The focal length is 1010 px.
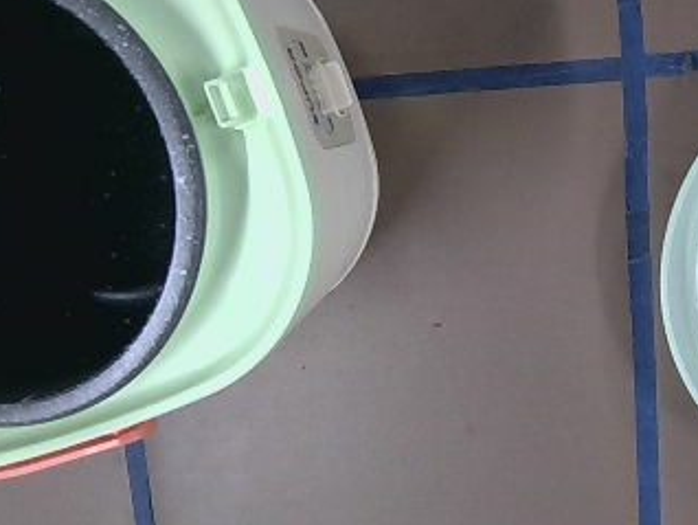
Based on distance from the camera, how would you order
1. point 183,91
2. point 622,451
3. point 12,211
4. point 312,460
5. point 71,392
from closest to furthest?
point 183,91 < point 71,392 < point 12,211 < point 622,451 < point 312,460

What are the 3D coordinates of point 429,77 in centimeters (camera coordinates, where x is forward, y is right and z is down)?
(45.1, 3.6, -8.2)

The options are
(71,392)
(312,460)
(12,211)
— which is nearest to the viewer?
(71,392)

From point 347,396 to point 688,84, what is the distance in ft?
0.697

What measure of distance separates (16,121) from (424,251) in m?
0.177

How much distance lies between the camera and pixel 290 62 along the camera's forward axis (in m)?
0.328

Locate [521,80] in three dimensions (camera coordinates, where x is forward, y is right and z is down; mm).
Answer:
(442, 75, -80)

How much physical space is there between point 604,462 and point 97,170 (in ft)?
0.851

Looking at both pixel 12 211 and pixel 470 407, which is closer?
pixel 12 211

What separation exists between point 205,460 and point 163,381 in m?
0.204

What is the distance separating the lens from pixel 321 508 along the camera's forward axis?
1.642ft

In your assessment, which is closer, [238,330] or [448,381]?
[238,330]

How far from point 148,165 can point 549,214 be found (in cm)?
17.3

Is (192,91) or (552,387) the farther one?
(552,387)

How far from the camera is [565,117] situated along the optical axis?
0.440m

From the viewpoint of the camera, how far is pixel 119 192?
437mm

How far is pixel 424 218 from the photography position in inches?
18.22

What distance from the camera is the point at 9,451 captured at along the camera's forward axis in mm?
337

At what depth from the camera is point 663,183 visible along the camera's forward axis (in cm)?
43.6

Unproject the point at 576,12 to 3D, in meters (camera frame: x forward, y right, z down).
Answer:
(0.431, 0.098, -0.108)

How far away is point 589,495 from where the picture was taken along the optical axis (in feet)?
1.540

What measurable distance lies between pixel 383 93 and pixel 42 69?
13.9cm

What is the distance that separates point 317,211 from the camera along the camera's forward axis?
0.314 meters
